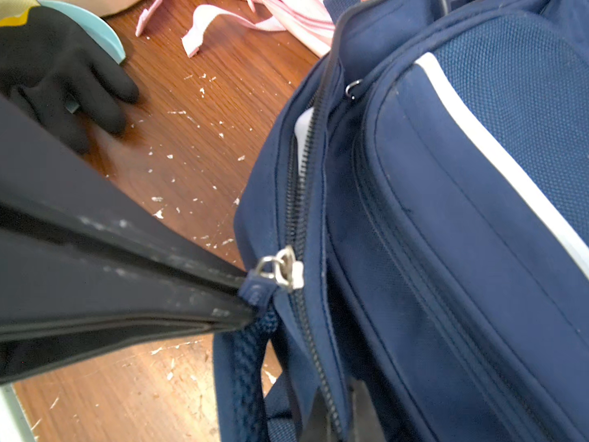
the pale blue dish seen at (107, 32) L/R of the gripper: left
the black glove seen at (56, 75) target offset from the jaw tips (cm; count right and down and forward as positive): (-23.0, -10.1, +20.7)
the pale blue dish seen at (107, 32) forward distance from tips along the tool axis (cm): 26.6
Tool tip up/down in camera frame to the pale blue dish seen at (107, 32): up
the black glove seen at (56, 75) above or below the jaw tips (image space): above
